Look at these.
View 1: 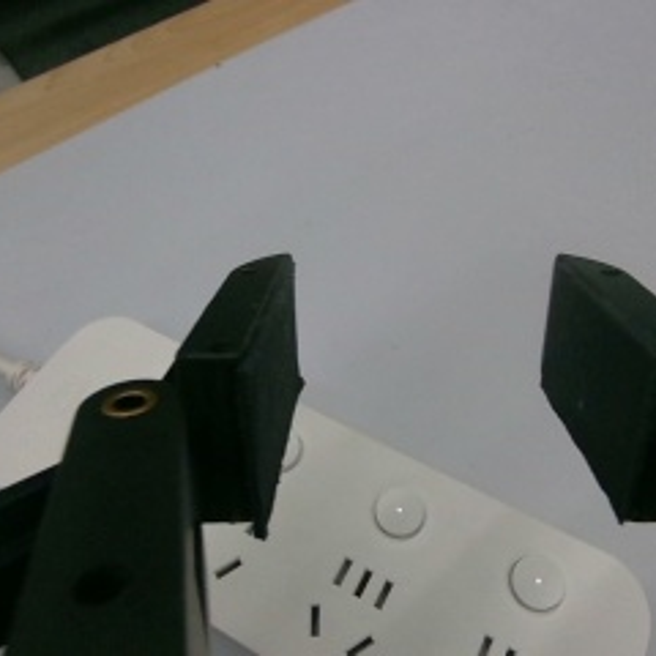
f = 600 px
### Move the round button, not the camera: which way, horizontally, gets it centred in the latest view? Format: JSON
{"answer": "left"}

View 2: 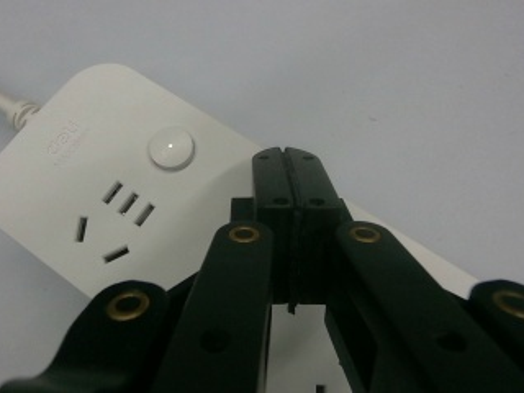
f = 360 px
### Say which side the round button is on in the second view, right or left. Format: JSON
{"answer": "left"}

